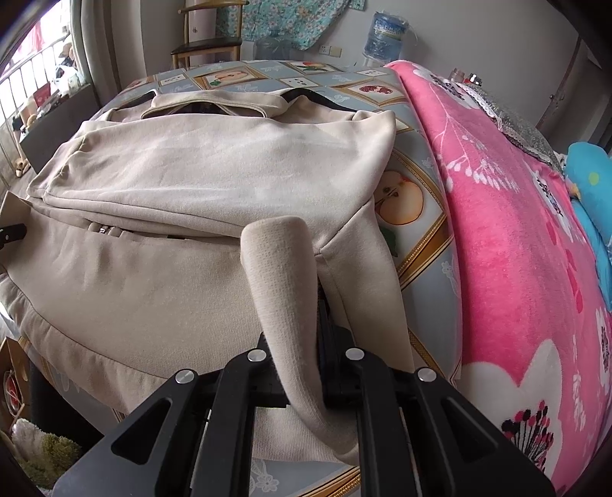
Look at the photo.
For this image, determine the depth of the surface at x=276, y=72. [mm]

390 mm

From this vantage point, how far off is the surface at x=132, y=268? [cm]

13 cm

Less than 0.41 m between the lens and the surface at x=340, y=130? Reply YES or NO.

YES

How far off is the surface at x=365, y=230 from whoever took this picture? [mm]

150 mm

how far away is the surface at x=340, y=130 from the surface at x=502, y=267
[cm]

22 cm

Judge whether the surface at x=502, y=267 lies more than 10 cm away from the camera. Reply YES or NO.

YES

